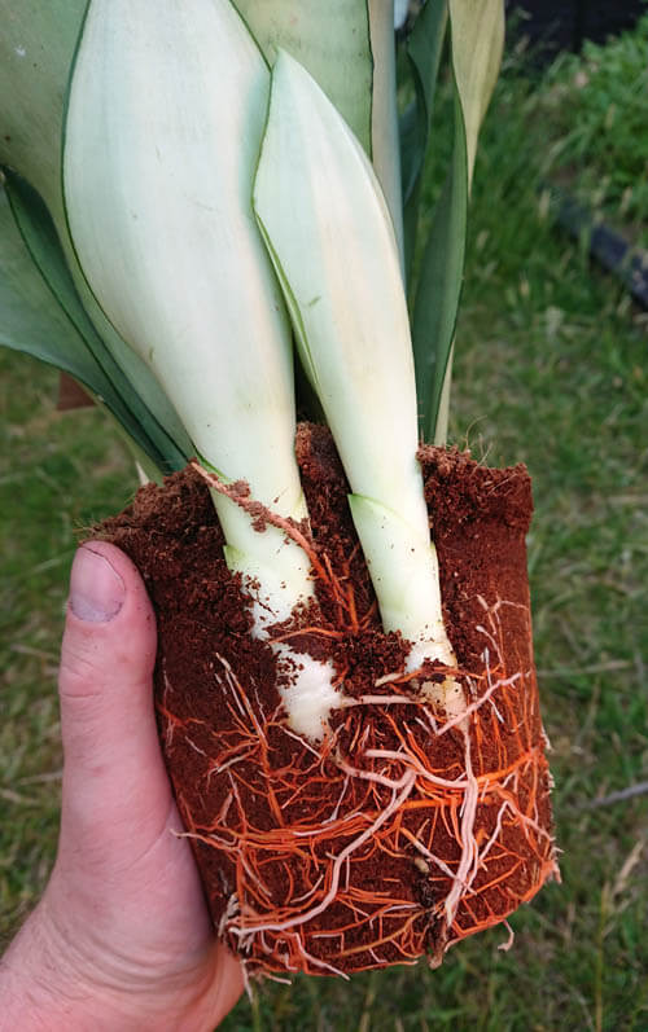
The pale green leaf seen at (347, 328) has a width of 3 centimetres.
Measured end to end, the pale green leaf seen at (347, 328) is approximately 17 centimetres.
